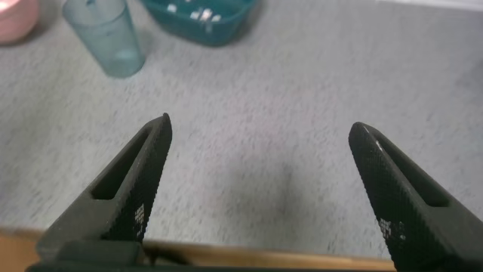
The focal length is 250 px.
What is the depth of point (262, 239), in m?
0.31
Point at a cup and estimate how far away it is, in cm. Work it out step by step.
Pixel: (106, 34)
Edges: (83, 43), (133, 26)
Span in pixels = √((133 − 83)² + (43 − 26)²) = 53 px
Actual span ≈ 7.4 cm
Distance = focal length × actual span ÷ span in pixels = 250 × 7.4 ÷ 53 = 34.9 cm
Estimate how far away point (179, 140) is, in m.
0.37
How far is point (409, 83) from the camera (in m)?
0.45
